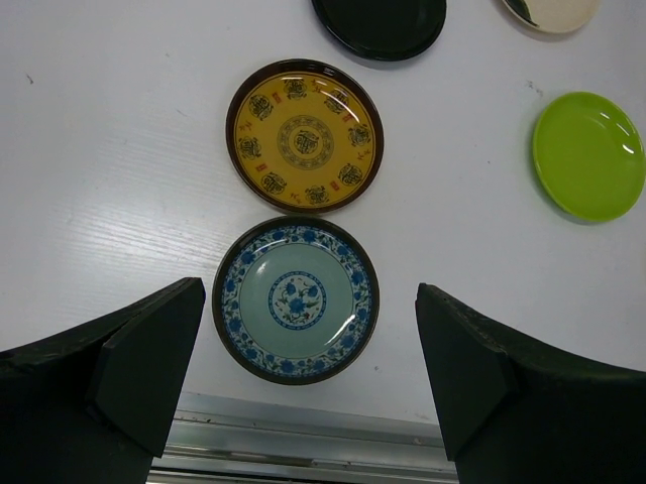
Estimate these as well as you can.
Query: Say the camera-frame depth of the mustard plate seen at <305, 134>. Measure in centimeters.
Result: 38.4
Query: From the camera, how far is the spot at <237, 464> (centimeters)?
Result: 34.5
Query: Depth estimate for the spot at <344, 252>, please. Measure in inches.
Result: 14.8
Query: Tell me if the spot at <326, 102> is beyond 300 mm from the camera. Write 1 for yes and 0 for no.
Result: 1
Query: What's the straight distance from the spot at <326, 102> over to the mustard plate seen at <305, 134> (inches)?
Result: 1.6
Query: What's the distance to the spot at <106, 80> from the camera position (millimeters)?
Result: 353
